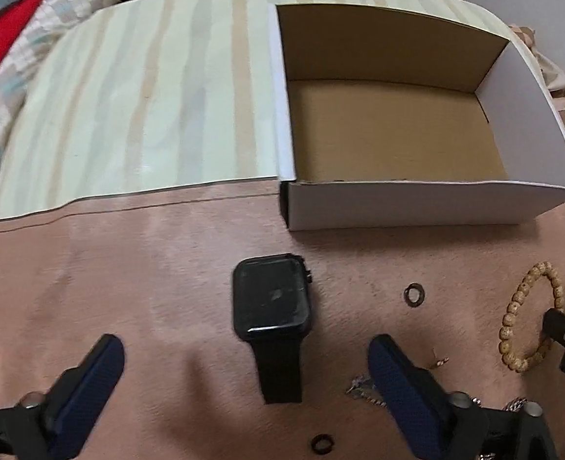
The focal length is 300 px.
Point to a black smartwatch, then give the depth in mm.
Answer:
(273, 308), 120 mm

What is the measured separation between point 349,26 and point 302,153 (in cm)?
9.6

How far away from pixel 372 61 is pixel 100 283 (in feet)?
0.814

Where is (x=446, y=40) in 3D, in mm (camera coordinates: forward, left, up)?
(158, -121, 134)

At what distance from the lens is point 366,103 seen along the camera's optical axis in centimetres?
20.0

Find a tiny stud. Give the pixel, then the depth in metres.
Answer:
[438, 362], 0.153 metres

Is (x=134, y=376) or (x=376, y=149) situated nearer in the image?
(x=134, y=376)

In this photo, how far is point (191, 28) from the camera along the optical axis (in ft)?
0.758

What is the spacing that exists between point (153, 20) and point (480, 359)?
1.352 ft

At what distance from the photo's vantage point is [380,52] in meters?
0.181

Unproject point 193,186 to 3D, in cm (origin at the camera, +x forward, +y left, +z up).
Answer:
(18.6, 5.7, 2.9)

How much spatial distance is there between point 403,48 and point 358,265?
0.512ft

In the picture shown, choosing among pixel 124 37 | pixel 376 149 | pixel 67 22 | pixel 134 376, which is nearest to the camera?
pixel 134 376

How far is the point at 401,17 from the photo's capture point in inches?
5.87

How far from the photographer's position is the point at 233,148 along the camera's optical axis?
193 millimetres

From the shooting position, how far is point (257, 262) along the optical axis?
0.133 metres

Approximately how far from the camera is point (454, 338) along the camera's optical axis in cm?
15.7

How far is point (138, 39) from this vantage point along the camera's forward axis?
0.232 meters

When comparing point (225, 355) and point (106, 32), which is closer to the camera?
point (225, 355)
